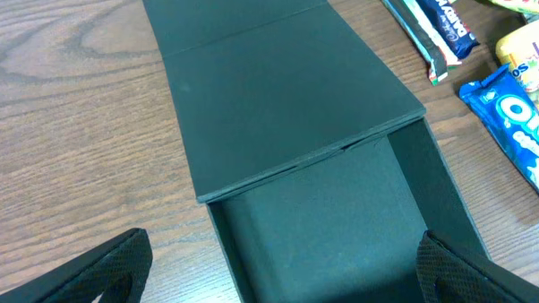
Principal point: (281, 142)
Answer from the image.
What is the 3D position of the cookie packet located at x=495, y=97 relative to the camera, given as x, y, z in millimeters with axes x right, y down, z forward? Answer: [226, -47, 303]
The blue Oreo pack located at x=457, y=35's position minus the fingertip position, in camera axes x right, y down, z forward, units of millimeters: what is it? Answer: [199, -154, 230]
